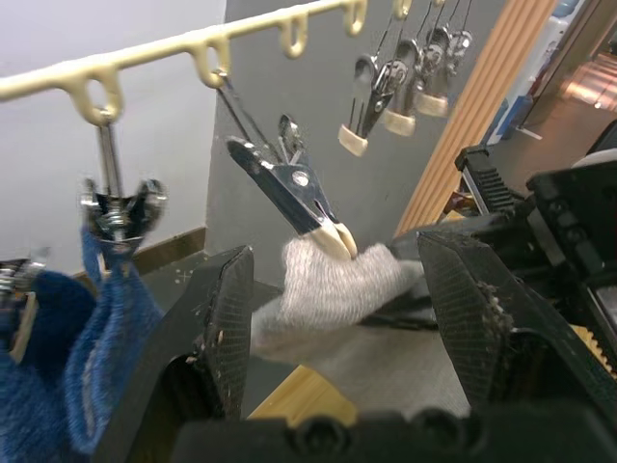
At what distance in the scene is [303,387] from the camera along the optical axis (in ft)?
1.031

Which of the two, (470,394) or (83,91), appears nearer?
(470,394)

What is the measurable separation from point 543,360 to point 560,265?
0.229ft

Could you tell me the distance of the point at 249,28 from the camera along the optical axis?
0.495 ft

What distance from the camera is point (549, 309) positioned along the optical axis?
6.8 cm

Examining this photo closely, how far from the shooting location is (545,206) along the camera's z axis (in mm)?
120

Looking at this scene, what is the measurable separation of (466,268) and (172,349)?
59 millimetres

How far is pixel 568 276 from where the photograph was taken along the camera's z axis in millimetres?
118

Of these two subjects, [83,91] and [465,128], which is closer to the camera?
[83,91]

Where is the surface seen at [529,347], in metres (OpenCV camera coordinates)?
(0.038, 0.021, 0.065)

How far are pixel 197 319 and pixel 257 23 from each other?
0.131m

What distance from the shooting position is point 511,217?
5.42 inches

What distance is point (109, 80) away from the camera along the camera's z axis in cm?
12.8

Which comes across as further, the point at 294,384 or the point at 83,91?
the point at 294,384

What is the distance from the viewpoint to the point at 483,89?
16.55 inches

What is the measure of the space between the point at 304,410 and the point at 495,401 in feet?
0.844

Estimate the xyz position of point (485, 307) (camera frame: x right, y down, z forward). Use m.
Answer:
(0.032, 0.015, 0.070)
